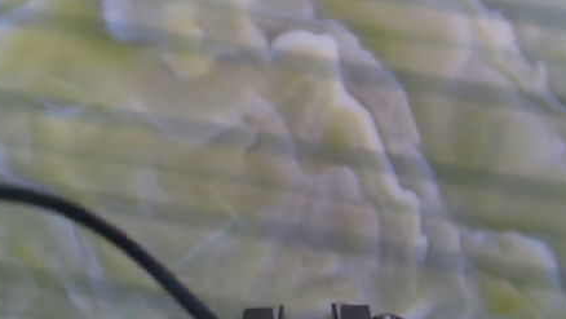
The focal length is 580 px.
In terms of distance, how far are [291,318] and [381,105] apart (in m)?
0.108

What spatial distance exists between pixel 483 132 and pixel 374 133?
51mm

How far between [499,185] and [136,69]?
0.179 meters

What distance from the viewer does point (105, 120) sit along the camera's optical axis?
28.0cm

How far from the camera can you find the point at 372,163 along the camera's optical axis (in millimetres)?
271

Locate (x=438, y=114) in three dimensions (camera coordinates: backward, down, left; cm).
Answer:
(-27.0, -2.1, -7.3)

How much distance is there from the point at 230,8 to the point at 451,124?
0.118m

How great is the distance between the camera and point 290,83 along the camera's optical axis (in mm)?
275

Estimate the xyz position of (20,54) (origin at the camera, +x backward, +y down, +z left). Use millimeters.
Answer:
(-283, -49, 123)

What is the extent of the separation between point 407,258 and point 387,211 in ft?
0.079

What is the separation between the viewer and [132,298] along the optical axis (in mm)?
278

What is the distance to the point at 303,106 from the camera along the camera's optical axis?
27.4 cm

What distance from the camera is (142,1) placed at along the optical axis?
280 mm

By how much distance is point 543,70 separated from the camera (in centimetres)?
26.7

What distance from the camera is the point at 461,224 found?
0.268 meters

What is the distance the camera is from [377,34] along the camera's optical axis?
0.272 m

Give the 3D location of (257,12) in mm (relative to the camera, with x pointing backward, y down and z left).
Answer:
(-276, -70, 12)

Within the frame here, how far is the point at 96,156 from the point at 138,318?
0.255ft
